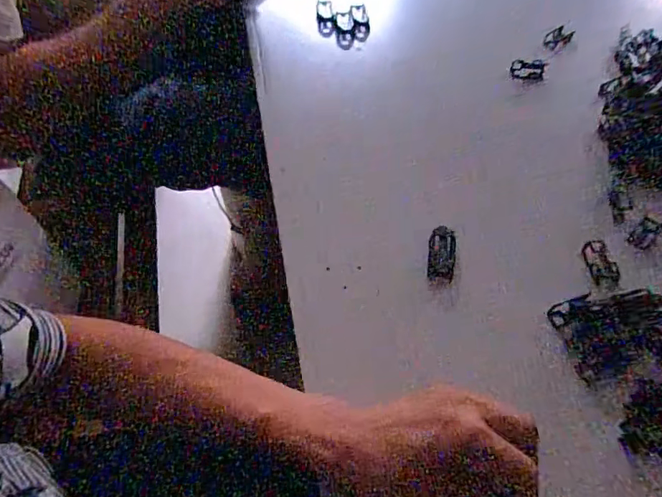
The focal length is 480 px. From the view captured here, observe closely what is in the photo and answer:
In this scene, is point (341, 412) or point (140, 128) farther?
point (140, 128)

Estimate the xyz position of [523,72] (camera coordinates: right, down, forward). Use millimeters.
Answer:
(236, -216, 585)

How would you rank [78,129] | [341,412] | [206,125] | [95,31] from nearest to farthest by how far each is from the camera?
[341,412] → [95,31] → [78,129] → [206,125]

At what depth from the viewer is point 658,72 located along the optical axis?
555 mm

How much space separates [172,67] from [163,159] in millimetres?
142

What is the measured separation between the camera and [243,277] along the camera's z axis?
1057mm

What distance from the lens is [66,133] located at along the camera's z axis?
656mm

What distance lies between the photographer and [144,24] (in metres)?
0.62

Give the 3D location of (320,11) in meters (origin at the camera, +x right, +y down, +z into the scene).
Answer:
(-0.014, -0.330, 0.662)

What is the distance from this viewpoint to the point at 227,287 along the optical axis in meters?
1.07

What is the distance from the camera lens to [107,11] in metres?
0.60

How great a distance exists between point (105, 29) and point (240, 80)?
0.585 ft

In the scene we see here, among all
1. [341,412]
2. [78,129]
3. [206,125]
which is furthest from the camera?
[206,125]

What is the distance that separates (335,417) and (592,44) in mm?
1445

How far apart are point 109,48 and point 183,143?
16.4cm

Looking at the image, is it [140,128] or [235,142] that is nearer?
[140,128]

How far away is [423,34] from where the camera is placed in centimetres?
120.2

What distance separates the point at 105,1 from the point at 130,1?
30 mm

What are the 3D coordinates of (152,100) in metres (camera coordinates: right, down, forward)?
(-0.250, -0.207, 0.666)

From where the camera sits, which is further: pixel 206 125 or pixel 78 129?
pixel 206 125

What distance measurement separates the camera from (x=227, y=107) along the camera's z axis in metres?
0.71

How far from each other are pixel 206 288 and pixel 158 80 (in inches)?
20.96

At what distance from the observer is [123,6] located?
0.60 m
